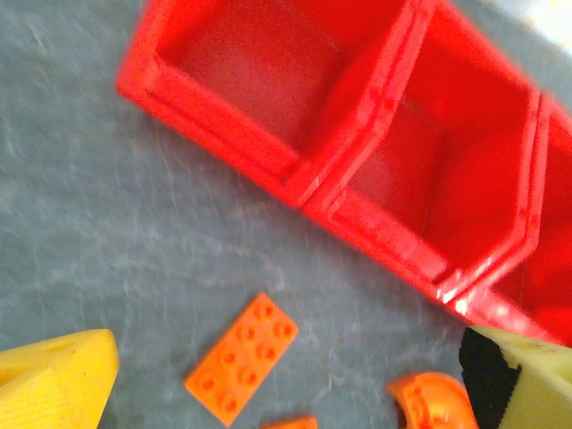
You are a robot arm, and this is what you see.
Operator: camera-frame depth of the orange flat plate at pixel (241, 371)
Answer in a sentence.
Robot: Judging by eye, the orange flat plate at pixel (241, 371) is 18.8 cm from the camera.
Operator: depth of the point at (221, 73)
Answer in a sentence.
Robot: Judging by eye, the point at (221, 73) is 24.2 cm from the camera.
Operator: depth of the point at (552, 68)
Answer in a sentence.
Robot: Judging by eye, the point at (552, 68) is 47.0 cm from the camera.
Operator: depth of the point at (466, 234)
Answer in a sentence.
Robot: Judging by eye, the point at (466, 234) is 24.0 cm from the camera.
